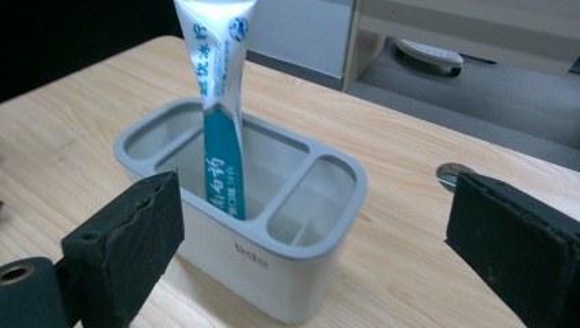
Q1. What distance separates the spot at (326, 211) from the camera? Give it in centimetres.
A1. Roughly 20.8 centimetres.

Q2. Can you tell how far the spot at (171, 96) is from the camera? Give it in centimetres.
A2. Approximately 42.3 centimetres.

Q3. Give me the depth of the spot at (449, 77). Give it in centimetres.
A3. Roughly 166.2 centimetres.

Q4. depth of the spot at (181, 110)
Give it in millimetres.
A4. Roughly 217 millimetres from the viewpoint.

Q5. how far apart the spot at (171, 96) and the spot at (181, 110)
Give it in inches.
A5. Somewhere around 9.1 inches.

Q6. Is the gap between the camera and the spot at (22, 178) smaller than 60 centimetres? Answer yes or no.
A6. yes

